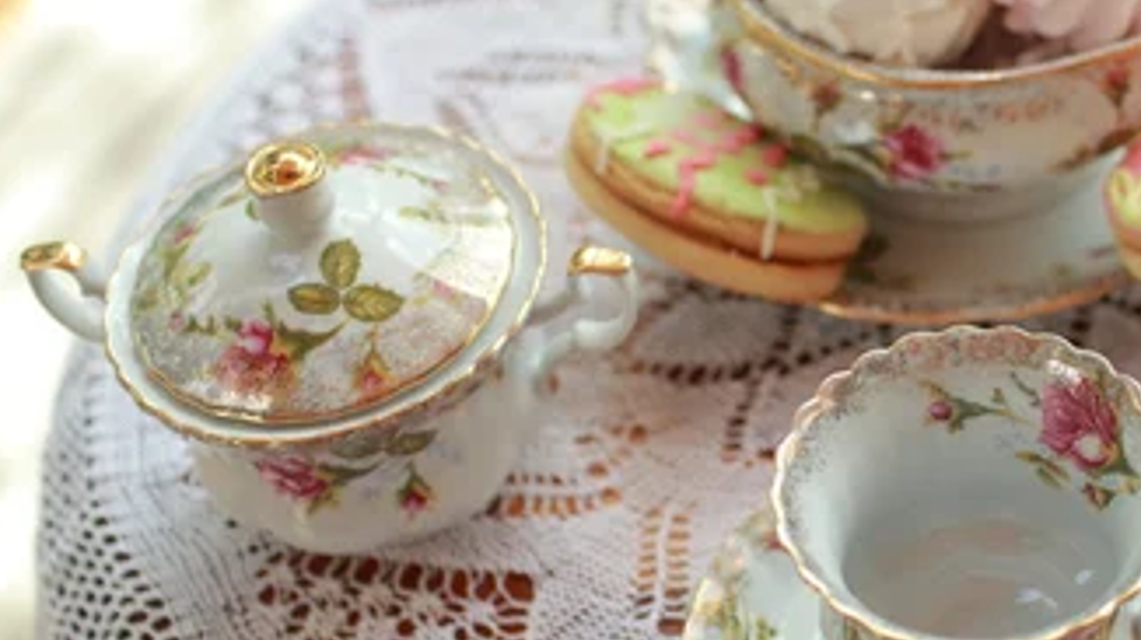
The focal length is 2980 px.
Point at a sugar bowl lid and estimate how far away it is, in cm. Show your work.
Pixel: (327, 274)
Edge pixels: (134, 347), (523, 197)
Size in pixels = √((523 − 134)² + (347 − 197)²) = 417 px
Physical size ≈ 9.6 cm
Depth = focal length × physical size ÷ size in pixels = 2980 × 9.6 ÷ 417 = 68.6 cm
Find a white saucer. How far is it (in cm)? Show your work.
Pixel: (925, 246)
Edge pixels: (652, 57), (1114, 288)
Size in pixels = √((1114 − 652)² + (288 − 57)²) = 517 px
Physical size ≈ 13.7 cm
Depth = focal length × physical size ÷ size in pixels = 2980 × 13.7 ÷ 517 = 79.0 cm
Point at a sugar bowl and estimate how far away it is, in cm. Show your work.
Pixel: (344, 326)
Edge pixels: (64, 326), (631, 320)
Size in pixels = √((631 − 64)² + (326 − 320)²) = 567 px
Physical size ≈ 13.2 cm
Depth = focal length × physical size ÷ size in pixels = 2980 × 13.2 ÷ 567 = 69.4 cm
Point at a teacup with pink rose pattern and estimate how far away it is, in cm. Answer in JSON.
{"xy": [999, 540], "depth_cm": 68.8}
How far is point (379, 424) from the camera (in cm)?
68.4
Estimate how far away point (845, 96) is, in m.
0.747
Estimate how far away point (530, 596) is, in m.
0.728
